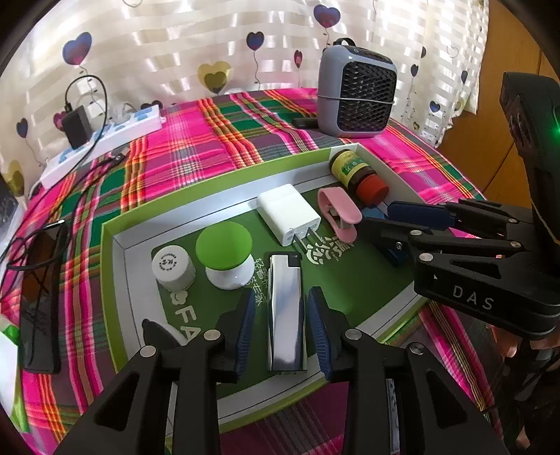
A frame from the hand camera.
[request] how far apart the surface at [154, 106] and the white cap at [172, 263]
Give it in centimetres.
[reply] approx. 33.4 cm
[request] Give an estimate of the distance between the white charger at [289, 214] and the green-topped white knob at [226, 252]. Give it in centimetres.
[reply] approx. 5.4 cm
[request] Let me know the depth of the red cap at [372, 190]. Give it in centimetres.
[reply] approx. 16.7 cm
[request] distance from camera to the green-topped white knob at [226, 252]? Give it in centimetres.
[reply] approx. 11.7 cm
